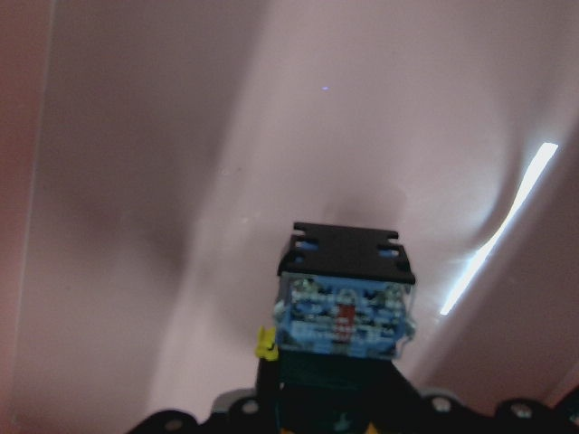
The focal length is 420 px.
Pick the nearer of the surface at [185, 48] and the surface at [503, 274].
the surface at [185, 48]

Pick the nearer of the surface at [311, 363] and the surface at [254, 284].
the surface at [311, 363]

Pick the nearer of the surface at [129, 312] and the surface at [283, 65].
the surface at [283, 65]

